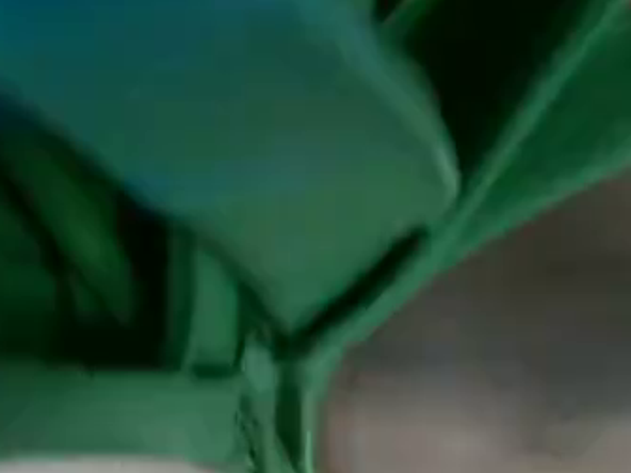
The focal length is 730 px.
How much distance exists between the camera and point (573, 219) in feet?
0.42

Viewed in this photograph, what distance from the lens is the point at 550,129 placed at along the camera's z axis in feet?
0.37

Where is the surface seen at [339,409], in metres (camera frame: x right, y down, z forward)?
(0.006, 0.043, 0.177)

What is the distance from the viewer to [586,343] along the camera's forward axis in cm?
14.7

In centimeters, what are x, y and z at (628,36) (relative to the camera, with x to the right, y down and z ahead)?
(4.5, -2.9, 10.3)

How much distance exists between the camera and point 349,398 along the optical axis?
17.4 centimetres

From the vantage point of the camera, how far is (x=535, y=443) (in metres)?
0.17

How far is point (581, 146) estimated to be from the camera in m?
0.11

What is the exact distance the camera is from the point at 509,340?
5.92 inches

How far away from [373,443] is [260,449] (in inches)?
1.16

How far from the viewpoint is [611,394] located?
15.7 cm

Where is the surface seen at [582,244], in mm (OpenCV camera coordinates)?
(49, 1, 130)

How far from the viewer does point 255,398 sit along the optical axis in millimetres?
163
